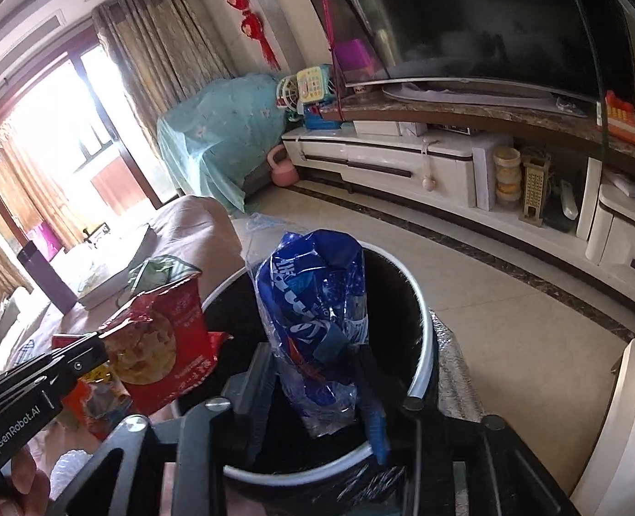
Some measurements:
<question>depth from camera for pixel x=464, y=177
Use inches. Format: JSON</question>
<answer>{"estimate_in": 30.5}</answer>
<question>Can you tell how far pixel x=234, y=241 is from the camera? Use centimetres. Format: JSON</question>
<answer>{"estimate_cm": 50.9}</answer>
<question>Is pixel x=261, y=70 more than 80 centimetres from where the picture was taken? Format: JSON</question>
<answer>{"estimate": true}</answer>
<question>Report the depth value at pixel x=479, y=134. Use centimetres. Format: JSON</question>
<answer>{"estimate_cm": 76.8}</answer>
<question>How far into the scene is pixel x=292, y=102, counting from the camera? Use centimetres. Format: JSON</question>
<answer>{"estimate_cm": 145.5}</answer>
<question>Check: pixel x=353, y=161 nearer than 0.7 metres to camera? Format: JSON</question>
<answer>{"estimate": false}</answer>
